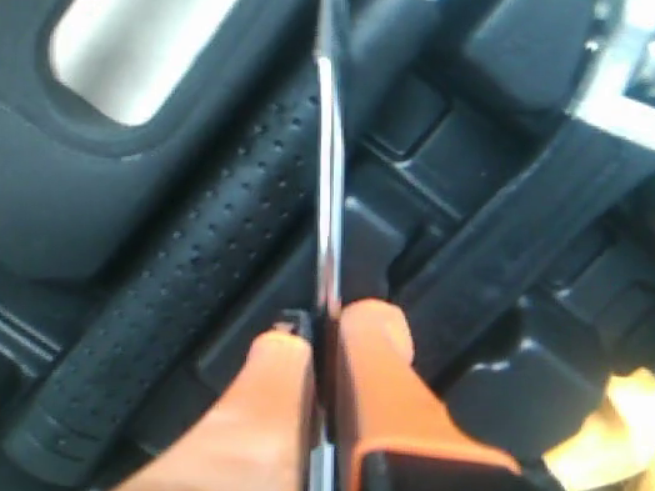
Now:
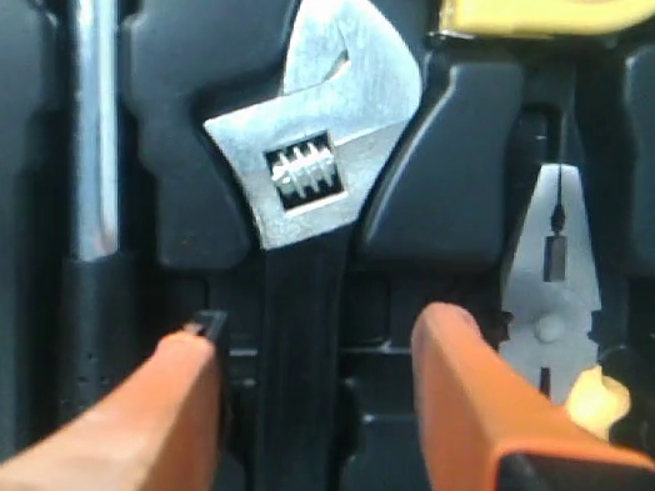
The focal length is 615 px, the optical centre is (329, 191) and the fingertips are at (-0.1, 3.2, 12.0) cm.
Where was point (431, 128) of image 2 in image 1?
out of view
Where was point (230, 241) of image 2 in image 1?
[548, 78]
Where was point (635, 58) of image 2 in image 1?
out of view
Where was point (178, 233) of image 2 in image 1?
[508, 29]
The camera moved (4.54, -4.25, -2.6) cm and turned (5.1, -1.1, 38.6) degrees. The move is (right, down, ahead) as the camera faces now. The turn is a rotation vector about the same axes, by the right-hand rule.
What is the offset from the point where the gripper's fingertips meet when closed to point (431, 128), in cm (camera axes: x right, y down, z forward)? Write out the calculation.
Same point in image 1: out of view, so can't triangulate
Depth ≈ 13.7 cm
Right of the camera = (x - centre x) × depth / focal length = (431 - 329) × 13.7 / 615 = 2.3 cm
Down from the camera = (y - centre y) × depth / focal length = (128 - 191) × 13.7 / 615 = -1.4 cm
Offset = (right, down, depth) - fingertips = (2.3, -1.4, 13.7) - (-0.1, 3.2, 12.0) = (2.4, -4.6, 1.7) cm
If I closed now, would that point be between the fingertips? no
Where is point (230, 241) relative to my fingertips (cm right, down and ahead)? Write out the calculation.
Same point in image 1: (548, 78)
Lens distortion: small
Without the rotation = (548, 78) rotated by (-5.1, 1.1, -38.6) degrees = (456, 16)
Shift in x = 456 - 230 = 226 px
Pixels from centre = 456 - 329 = 127 px
Depth = (focal length × move right - pixels from centre × move ahead) / shift = (615 × 4.54 - 127 × (-2.6)) / 226 = (2792.1 - (-330.2)) / 226 = 3122.3 / 226 = 13.8 cm
Right of the camera = (x - centre x) × depth / focal length = (230 - 329) × 13.8 / 615 = -2.2 cm
Down from the camera = (y - centre y) × depth / focal length = (241 - 191) × 13.8 / 615 = 1.1 cm
Offset = (right, down, depth) - fingertips = (-2.2, 1.1, 13.8) - (-0.1, 3.2, 12.0) = (-2.1, -2.1, 1.8) cm
If I closed now, would that point be between the fingertips? no
